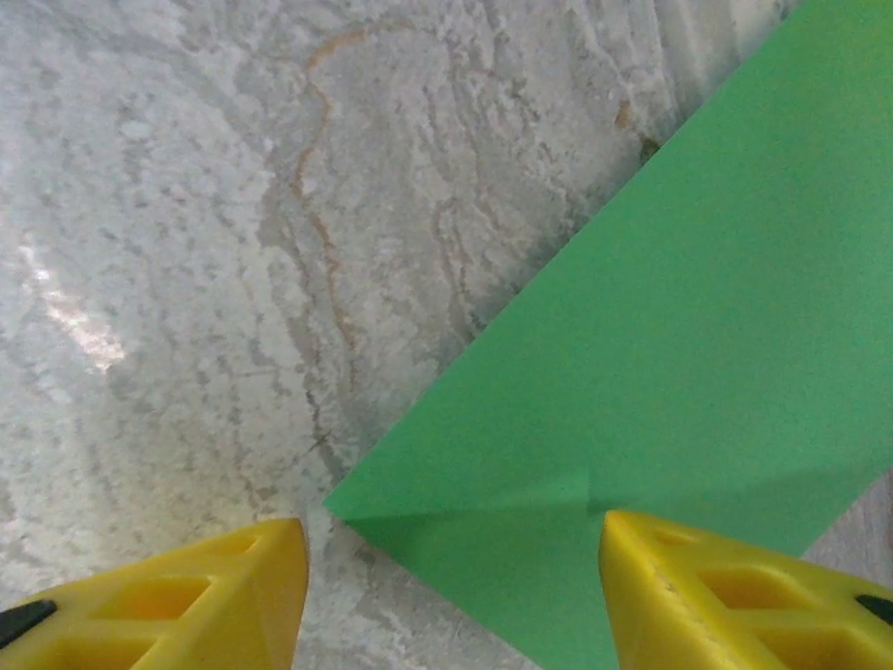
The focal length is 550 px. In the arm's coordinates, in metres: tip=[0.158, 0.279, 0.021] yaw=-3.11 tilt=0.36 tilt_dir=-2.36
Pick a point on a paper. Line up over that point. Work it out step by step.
Paper: at (656, 363)
Where the gripper would land: (448, 531)
Error right in the image ≈ 0.041 m
Error up in the image ≈ 0.028 m
Image right, in the arm's axes = (cos(yaw), sin(yaw)) = (cos(-3.11), sin(-3.11)) = (-1.000, -0.032)
Image up, in the arm's axes = (-sin(yaw), cos(yaw)) = (0.032, -1.000)
Move = error right × image right + error up × image up = 0.041 × (-1.000, -0.032) + 0.028 × (0.032, -1.000) = (-0.040, -0.029) m
Goal = tip + move = (0.158, 0.279) + (-0.040, -0.029) = (0.118, 0.250) m
Distance to move = √((-0.040)² + (-0.029)²) = 0.049 m
Lined up already (within 0.02 m)? 0.049 ≥ 0.02, so no
